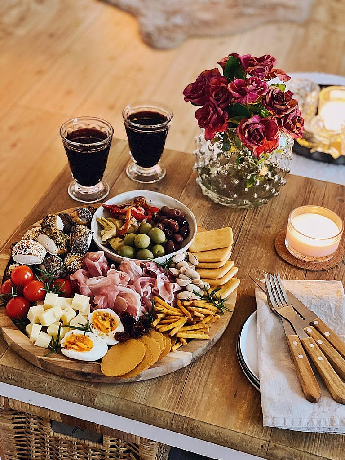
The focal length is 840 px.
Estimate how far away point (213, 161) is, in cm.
123.9
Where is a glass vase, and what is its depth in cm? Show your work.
Position in the image: (241, 170)
Edge pixels: (193, 166), (287, 172)
Span in the image = sqrt((287 - 193)^2 + (172 - 166)^2) = 94 px
Actual span: about 13.8 cm
Distance from the camera = focal length * actual span / span in the image = 840 * 13.8 / 94 = 123.3 cm
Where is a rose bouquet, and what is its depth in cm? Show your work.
Position in the image: (244, 129)
Edge pixels: (242, 206), (246, 54)
Span in the image = sqrt((246 - 242)^2 + (206 - 54)^2) = 152 px
Actual span: about 20.9 cm
Distance from the camera = focal length * actual span / span in the image = 840 * 20.9 / 152 = 115.5 cm
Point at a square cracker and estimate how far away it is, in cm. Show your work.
Position in the image: (212, 240)
Edge pixels: (189, 246), (232, 234)
Span in the image = sqrt((232 - 189)^2 + (246 - 234)^2) = 45 px
Actual span: about 6.0 cm
Distance from the camera = focal length * actual span / span in the image = 840 * 6.0 / 45 = 112.0 cm
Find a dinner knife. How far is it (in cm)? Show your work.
Position in the image: (299, 363)
Edge pixels: (256, 279), (317, 401)
Span in the image = sqrt((317 - 256)^2 + (401 - 279)^2) = 136 px
Actual span: about 16.2 cm
Distance from the camera = focal length * actual span / span in the image = 840 * 16.2 / 136 = 100.1 cm
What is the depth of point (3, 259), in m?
1.13
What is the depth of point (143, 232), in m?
1.15
